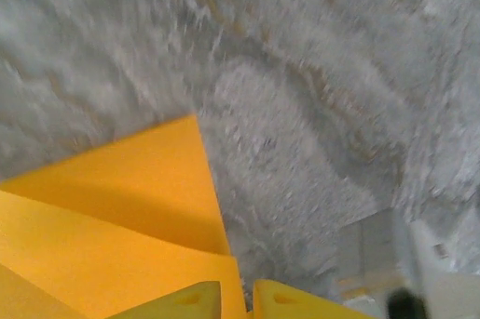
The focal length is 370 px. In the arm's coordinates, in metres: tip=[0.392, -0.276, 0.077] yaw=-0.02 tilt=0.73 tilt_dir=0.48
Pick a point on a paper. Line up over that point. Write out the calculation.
Paper: at (96, 237)
Spot straight below the gripper: (143, 243)
Gap right in the picture: about -0.017 m
Gap up in the picture: about 0.006 m
Picture right, in the arm's axes = (cos(yaw), sin(yaw)) = (cos(-0.02), sin(-0.02)) = (1.000, -0.020)
Picture up, in the arm's axes = (-sin(yaw), cos(yaw)) = (0.020, 1.000)
Move = gap right * picture right + gap up * picture up = -0.017 * (1.000, -0.020) + 0.006 * (0.020, 1.000) = (-0.017, 0.006) m
New position = tip + move = (0.392, -0.276) + (-0.017, 0.006) = (0.375, -0.270) m
Length of the move = sqrt((-0.017)^2 + 0.006^2) = 0.018 m
Lined up to begin with (within 0.02 m)? 0.018 < 0.02, so yes
